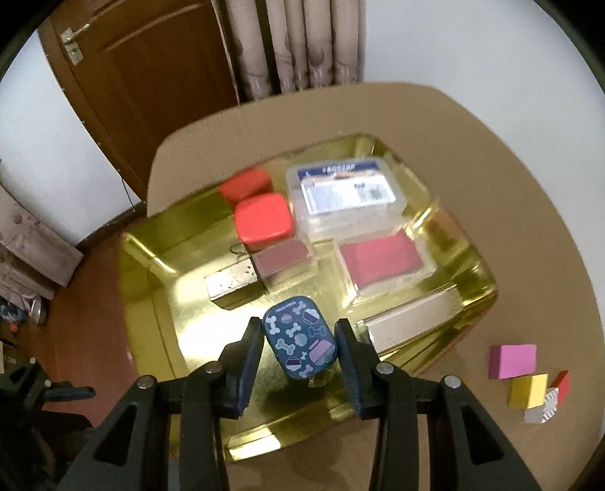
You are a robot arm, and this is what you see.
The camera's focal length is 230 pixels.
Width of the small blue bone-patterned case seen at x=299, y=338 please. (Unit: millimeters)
About 30 mm.
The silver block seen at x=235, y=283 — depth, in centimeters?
About 16.2 cm.
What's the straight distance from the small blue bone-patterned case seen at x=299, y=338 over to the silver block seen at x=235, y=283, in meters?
About 0.073 m.
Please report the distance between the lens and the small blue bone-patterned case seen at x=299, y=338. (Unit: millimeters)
About 108 mm.
